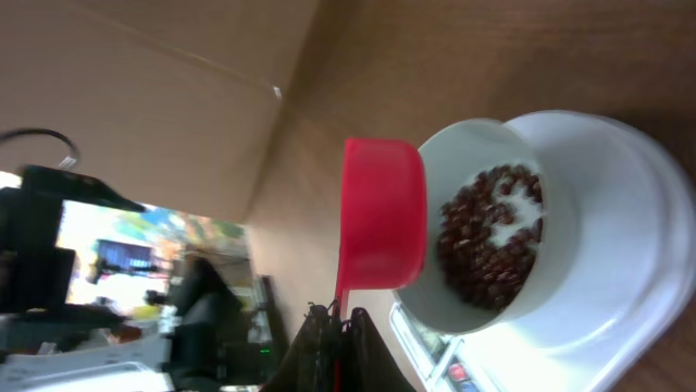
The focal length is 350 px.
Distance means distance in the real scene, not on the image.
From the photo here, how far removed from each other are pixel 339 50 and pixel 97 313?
0.559 metres

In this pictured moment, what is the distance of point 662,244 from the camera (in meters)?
0.154

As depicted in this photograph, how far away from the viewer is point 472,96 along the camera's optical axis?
12.89 inches

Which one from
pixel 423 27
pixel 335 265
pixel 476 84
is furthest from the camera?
pixel 335 265

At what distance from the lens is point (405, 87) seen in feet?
1.424

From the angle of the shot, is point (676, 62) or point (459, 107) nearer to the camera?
point (676, 62)

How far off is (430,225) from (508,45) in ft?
0.585

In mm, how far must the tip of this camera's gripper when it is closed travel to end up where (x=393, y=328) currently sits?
253

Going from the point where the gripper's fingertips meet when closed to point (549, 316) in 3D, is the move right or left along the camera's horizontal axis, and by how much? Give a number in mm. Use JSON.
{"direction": "right", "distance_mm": 108}

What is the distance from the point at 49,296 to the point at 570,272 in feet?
1.213

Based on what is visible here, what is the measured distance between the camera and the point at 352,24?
0.633 meters

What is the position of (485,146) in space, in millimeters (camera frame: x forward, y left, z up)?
(215, -86, 30)

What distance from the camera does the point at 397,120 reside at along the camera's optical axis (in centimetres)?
43.2

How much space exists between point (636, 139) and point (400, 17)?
37.9 centimetres

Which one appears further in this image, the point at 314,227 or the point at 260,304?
the point at 260,304

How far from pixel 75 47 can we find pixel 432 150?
0.896 m

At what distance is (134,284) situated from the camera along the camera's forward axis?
2405 mm

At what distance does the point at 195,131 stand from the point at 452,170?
0.836 metres

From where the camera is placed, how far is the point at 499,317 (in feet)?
0.509

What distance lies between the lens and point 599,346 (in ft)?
0.561

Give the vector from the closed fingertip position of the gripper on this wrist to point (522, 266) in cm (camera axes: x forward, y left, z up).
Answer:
(10.0, -9.8, -0.4)

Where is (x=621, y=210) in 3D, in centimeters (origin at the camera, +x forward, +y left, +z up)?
(16.5, -13.1, -0.7)

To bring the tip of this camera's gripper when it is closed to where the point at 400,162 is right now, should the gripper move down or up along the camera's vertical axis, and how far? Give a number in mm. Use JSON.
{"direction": "up", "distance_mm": 45}

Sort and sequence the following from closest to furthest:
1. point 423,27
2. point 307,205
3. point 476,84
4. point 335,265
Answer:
point 476,84
point 423,27
point 335,265
point 307,205

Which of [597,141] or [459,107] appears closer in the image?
[597,141]

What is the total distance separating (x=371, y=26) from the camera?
22.17 inches

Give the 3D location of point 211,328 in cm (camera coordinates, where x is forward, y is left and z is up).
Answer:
(50.4, 19.1, -19.0)
